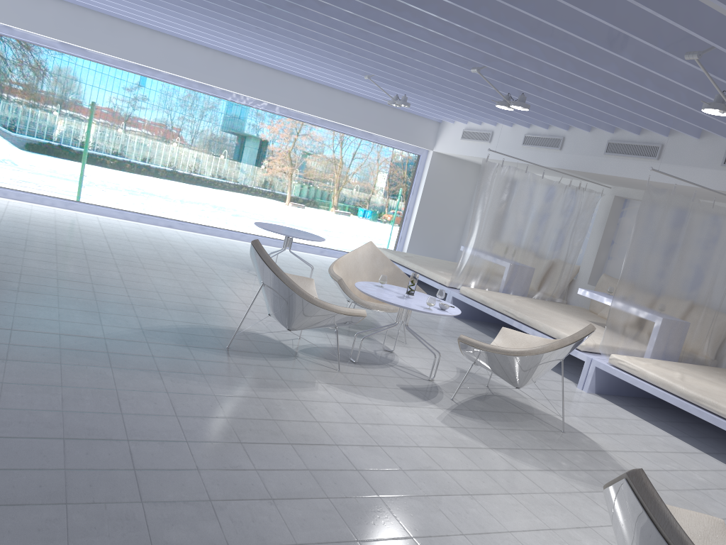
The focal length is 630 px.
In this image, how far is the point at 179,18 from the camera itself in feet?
21.9

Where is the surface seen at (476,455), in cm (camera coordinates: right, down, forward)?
(62, 101, 347)

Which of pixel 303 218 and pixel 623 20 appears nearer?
pixel 623 20

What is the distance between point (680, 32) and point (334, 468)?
3145 millimetres

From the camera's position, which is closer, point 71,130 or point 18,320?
point 18,320

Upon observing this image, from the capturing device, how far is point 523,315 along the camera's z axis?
628cm

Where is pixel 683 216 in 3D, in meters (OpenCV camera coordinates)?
(2.83, -0.50, 5.54)

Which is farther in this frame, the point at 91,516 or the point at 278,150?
the point at 278,150

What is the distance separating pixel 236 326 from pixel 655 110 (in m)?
4.15

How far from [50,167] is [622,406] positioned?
330 inches

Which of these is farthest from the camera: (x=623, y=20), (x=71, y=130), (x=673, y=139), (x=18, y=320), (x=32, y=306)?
(x=71, y=130)

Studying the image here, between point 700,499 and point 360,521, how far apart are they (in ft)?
7.59

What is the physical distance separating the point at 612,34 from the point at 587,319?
3840mm

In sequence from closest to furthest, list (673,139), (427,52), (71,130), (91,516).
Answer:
(91,516) → (427,52) → (673,139) → (71,130)

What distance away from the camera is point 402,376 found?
15.0 ft

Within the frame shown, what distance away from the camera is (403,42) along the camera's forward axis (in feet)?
17.1

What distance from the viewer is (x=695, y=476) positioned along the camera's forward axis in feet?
13.2

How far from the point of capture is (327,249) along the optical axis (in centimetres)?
985

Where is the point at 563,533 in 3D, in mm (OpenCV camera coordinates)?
(906, 1174, 2832)

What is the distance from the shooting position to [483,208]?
7262 millimetres

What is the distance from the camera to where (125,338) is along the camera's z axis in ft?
12.8

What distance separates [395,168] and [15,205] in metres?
6.55

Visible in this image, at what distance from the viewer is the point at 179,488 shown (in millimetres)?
2412
